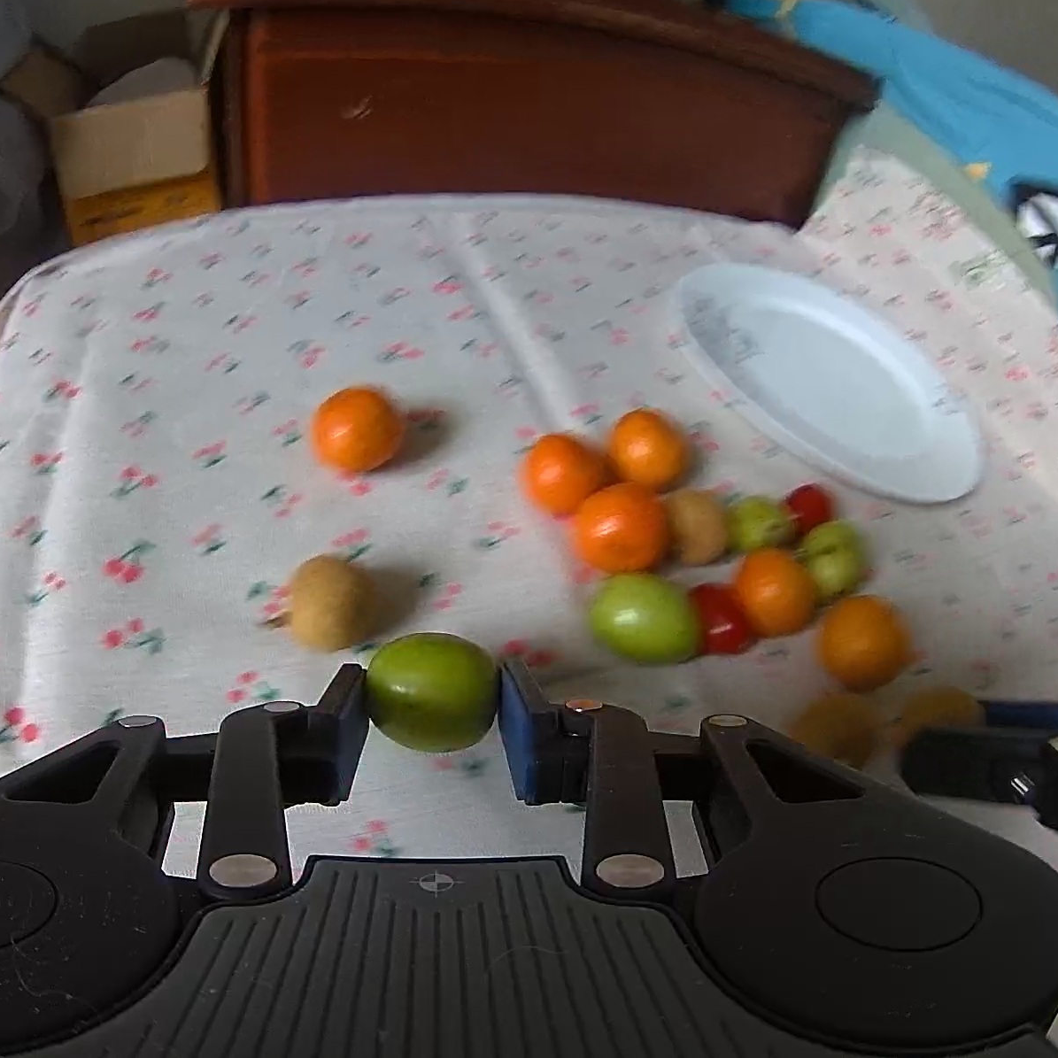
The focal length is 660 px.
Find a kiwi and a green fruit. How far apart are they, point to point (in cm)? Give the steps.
Kiwi: pixel (331, 592), depth: about 17.9 cm
Green fruit: pixel (429, 688), depth: about 13.5 cm
Offset across the image: about 3.1 cm
Depth offset = 17.9 - 13.5 = 4.4 cm
Straight-line distance = sqrt(offset across the image^2 + depth offset^2) = sqrt(3.1^2 + 4.4^2) = 5.4 cm
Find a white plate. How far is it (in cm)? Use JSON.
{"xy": [823, 372], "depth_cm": 32.2}
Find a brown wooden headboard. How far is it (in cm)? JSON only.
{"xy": [366, 73], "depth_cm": 31.1}
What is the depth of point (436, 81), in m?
0.325
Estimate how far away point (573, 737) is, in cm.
10.4
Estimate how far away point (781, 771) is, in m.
0.081
